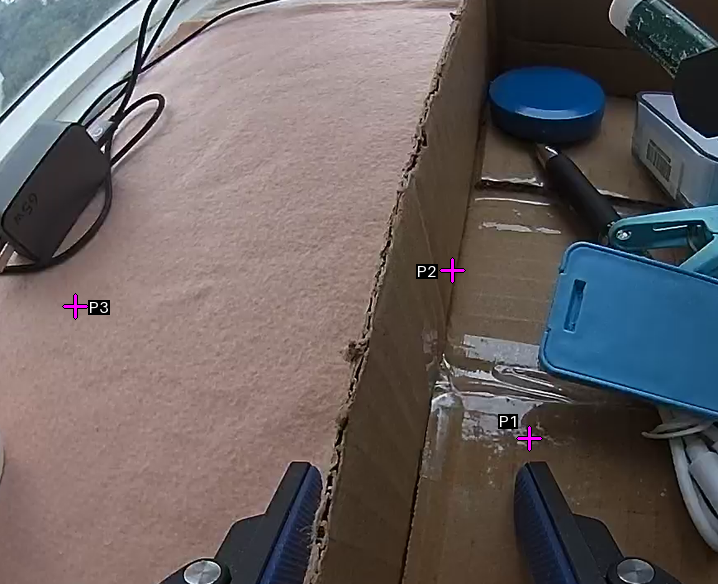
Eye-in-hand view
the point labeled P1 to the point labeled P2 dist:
5.9 centimeters
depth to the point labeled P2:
16.0 centimeters
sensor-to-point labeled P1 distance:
12.8 centimeters
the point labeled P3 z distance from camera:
20.3 centimeters
